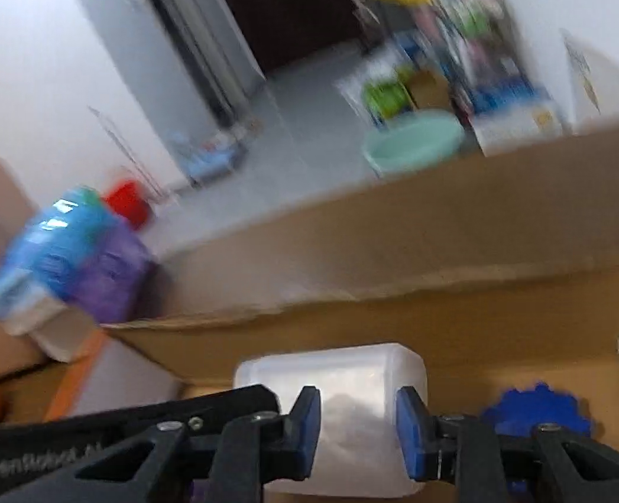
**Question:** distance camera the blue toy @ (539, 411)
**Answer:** 16.2 centimetres, roughly.

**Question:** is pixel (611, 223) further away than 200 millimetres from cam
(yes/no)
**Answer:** Yes

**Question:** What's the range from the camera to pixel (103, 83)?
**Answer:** Roughly 235.4 centimetres.

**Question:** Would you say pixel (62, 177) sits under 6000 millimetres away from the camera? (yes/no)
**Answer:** Yes

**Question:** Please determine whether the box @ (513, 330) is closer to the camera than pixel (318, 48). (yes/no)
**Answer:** Yes

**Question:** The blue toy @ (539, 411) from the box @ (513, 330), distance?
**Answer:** 3.9 centimetres

